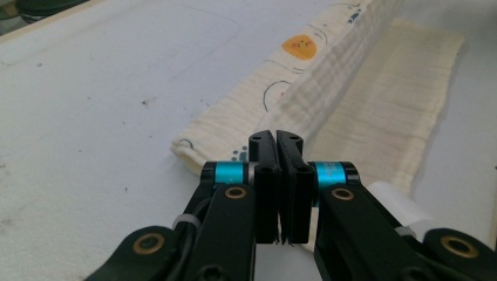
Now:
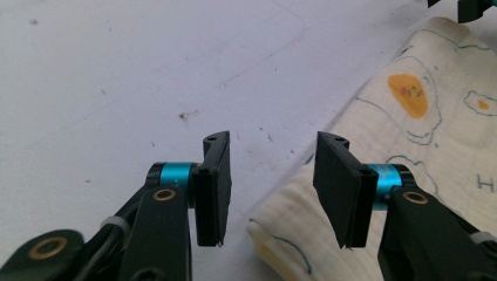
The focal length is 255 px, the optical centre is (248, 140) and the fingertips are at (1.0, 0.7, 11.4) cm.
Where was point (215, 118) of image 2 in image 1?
[168, 100]
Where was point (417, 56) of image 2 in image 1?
[310, 23]
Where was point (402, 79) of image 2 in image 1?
[293, 38]
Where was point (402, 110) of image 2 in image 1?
[293, 59]
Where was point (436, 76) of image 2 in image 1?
[326, 30]
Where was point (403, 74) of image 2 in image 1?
[295, 36]
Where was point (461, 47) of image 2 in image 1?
[356, 5]
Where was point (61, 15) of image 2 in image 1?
[58, 57]
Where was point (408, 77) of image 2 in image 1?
[299, 36]
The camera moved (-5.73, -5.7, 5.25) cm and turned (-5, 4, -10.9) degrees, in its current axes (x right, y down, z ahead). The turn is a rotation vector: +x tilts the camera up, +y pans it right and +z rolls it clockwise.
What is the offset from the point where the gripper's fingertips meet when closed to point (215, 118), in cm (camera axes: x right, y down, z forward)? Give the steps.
Match in image 1: (168, 100)
Lens distortion: small
Corrected for the turn = (168, 100) rotated by (5, -4, 10.9) degrees = (158, 59)
Shift in y = 59 - 118 = -59 px
Pixels from centre = 59 - 140 = -81 px
Depth = (focal length * move down - pixels from centre * move ahead) / shift = (255 * (-5.7) - (-81) * 5.25) / (-59) = (-1453.5 - (-425.25)) / (-59) = -1028.25 / (-59) = 17.4 cm
Right of the camera = (x - centre x) * depth / focal length = (215 - 248) * 17.4 / 255 = -2.3 cm
Down from the camera = (y - centre y) * depth / focal length = (118 - 140) * 17.4 / 255 = -1.5 cm
Offset = (right, down, depth) - fingertips = (-2.3, -1.5, 17.4) - (1.0, 0.7, 11.4) = (-3.3, -2.2, 6.0) cm
Between the fingers? no
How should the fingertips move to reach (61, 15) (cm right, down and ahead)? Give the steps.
Match in image 1: (58, 57)
Lens distortion: small
Corrected for the turn = (58, 57) rotated by (5, -4, 10.9) degrees = (44, -14)
Shift in y = -14 - 15 = -29 px
Pixels from centre = -14 - 140 = -154 px
Depth = (focal length * move down - pixels from centre * move ahead) / shift = (255 * (-5.7) - (-154) * 5.25) / (-29) = (-1453.5 - (-808.5)) / (-29) = -645 / (-29) = 22.2 cm
Right of the camera ≈ -16.5 cm
Down from the camera ≈ -11.0 cm
Offset = (right, down, depth) - fingertips = (-16.5, -11.0, 22.2) - (1.0, 0.7, 11.4) = (-17.5, -11.7, 10.8) cm
Between the fingers? no
